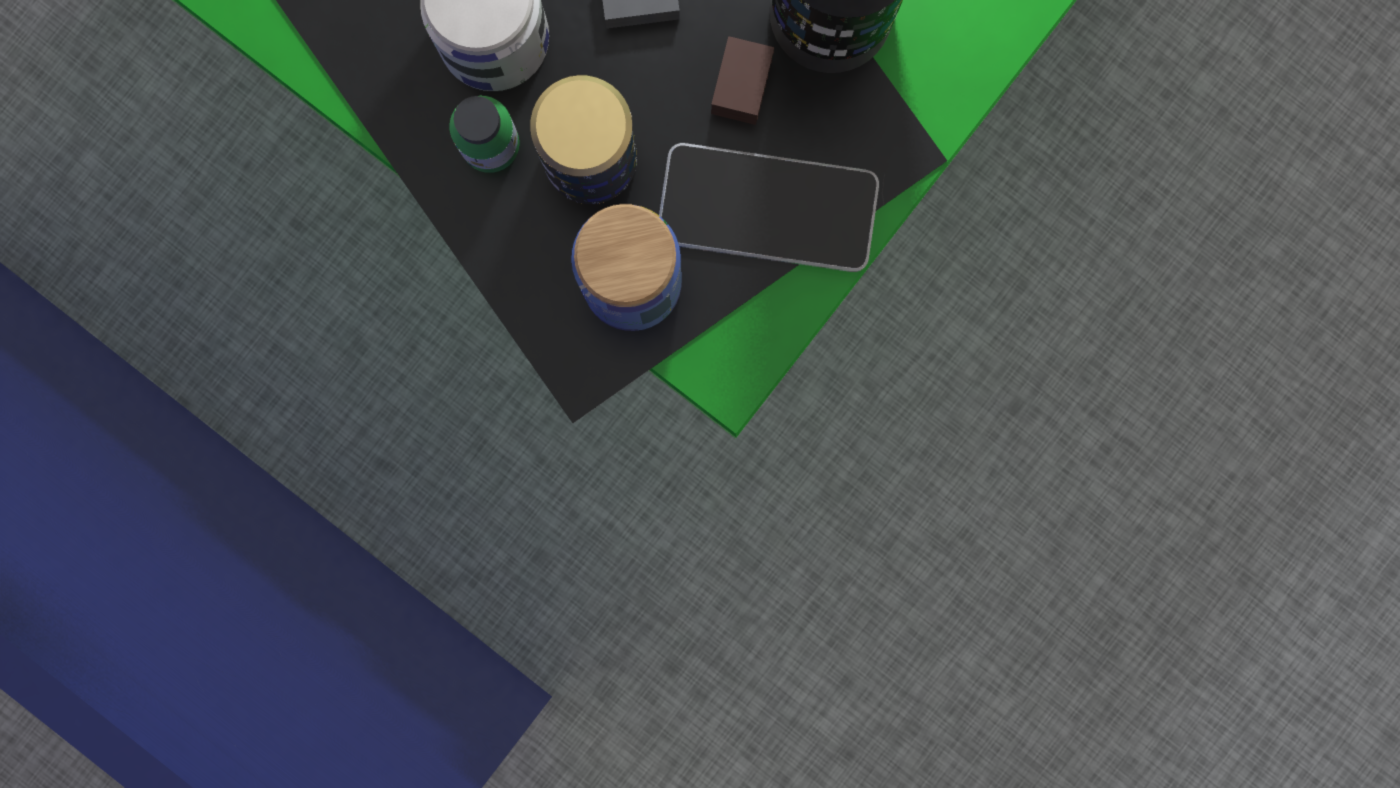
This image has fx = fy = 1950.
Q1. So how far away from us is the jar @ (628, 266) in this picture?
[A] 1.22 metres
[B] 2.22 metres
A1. A

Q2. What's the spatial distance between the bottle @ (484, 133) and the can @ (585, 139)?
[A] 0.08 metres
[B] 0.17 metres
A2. A

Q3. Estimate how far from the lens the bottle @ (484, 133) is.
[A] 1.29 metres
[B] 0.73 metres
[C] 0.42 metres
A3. A

